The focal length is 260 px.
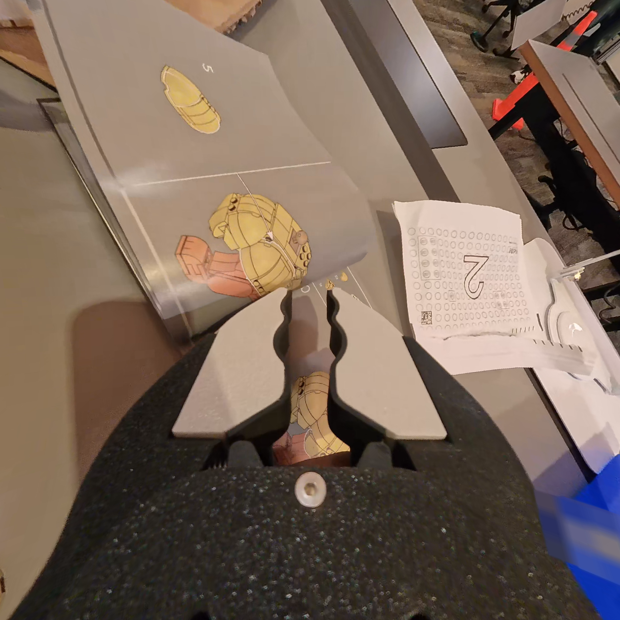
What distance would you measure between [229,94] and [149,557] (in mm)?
202

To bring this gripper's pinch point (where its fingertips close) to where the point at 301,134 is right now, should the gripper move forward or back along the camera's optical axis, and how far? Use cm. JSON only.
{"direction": "forward", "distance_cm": 2.8}

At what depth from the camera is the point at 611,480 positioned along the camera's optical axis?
223 mm

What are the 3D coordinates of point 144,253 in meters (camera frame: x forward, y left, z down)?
(0.102, 0.065, -0.022)

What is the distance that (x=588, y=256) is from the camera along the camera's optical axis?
235.7 centimetres

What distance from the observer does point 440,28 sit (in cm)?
250.3

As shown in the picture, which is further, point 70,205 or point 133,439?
point 70,205

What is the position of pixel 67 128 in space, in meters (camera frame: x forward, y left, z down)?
(0.140, 0.131, -0.098)

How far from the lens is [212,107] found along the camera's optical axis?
0.143 meters

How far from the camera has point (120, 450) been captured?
0.059m

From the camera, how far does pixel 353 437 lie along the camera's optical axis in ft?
0.235

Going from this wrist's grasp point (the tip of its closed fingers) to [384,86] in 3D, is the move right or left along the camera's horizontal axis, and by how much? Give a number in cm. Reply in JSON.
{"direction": "right", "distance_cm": 8.2}

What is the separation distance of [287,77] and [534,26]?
4151 millimetres

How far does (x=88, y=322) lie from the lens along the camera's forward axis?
126 millimetres

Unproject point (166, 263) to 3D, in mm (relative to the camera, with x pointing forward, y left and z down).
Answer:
(105, 58, -19)

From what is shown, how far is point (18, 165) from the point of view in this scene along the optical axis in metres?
0.132

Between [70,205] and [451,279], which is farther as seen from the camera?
[451,279]

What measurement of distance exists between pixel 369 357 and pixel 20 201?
0.596ft

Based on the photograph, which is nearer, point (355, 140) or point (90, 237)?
point (90, 237)

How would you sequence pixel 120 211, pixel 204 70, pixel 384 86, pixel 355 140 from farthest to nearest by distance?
pixel 384 86
pixel 355 140
pixel 204 70
pixel 120 211

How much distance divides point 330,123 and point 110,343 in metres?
0.243

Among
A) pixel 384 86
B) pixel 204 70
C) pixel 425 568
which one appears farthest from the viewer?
pixel 384 86

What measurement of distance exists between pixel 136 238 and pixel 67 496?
0.360 feet

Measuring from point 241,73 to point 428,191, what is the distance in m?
0.193

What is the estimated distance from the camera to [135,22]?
0.456 ft

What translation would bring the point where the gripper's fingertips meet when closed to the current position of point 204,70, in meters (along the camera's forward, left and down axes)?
(0.002, 0.059, -0.125)

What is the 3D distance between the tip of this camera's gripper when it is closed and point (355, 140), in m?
0.181
